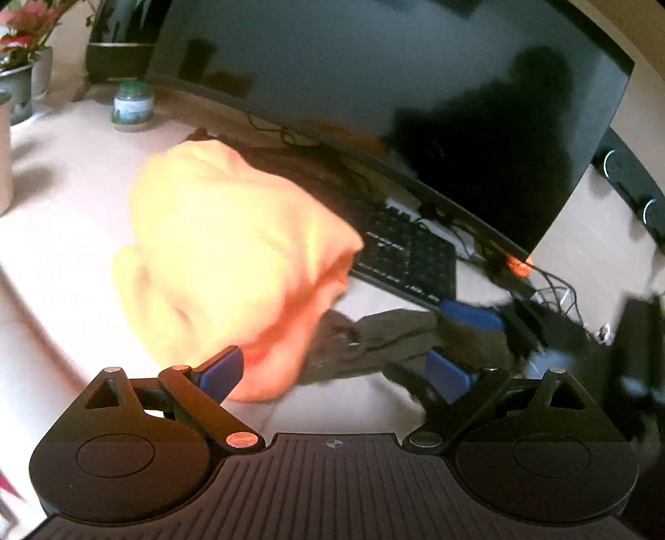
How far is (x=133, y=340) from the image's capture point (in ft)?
0.67

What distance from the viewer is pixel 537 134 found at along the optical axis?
12.89 inches

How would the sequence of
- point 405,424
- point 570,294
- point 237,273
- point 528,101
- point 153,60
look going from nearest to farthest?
1. point 237,273
2. point 405,424
3. point 528,101
4. point 153,60
5. point 570,294

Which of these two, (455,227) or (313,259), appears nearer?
(313,259)

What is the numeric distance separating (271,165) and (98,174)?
243 mm

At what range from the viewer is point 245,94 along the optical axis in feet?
1.32

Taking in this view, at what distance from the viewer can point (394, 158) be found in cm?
40.8

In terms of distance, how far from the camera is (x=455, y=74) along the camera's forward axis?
12.71 inches

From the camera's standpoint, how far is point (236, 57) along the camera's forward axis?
14.64 inches

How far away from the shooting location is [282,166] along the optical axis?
1.342 feet

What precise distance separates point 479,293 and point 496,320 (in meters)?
0.27

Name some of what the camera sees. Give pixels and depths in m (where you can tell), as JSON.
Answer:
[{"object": "black keyboard", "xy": [411, 257], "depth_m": 0.392}, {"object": "large dark monitor", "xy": [415, 103], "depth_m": 0.361}, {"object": "bunched orange garment", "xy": [233, 257], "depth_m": 0.173}, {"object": "olive-brown knitted garment", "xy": [399, 337]}, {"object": "small jar", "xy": [133, 105], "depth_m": 0.387}]

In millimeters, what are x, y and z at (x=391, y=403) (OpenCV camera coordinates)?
(51, 116, 262)

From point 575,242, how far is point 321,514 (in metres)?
0.67

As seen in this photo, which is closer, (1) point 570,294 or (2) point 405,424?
(2) point 405,424

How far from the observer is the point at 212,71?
0.39m

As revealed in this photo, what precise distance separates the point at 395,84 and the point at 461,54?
10.3cm

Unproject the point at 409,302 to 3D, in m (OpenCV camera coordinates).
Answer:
(0.092, 0.034, 0.375)
